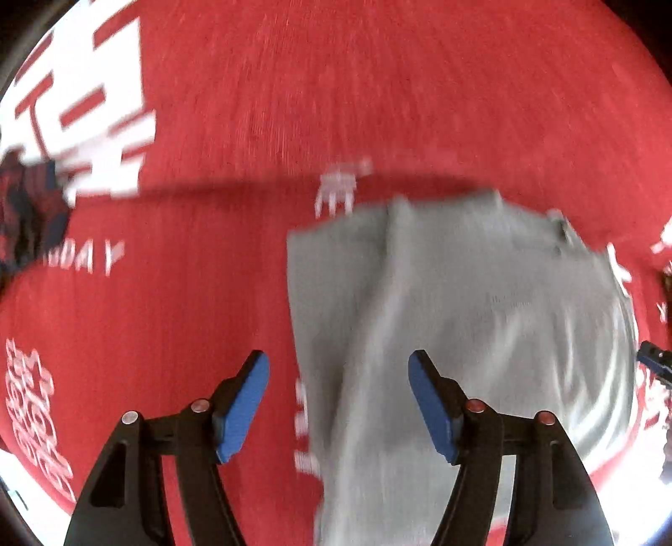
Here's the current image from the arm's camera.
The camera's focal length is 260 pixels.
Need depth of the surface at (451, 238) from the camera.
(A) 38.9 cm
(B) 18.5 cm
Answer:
B
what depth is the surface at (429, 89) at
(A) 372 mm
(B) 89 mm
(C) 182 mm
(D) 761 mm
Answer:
C
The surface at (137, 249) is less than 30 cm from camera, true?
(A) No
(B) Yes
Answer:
B
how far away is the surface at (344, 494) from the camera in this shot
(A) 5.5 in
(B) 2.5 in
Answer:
A
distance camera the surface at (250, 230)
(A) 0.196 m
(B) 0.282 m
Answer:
A
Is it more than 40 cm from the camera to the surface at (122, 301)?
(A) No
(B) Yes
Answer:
A
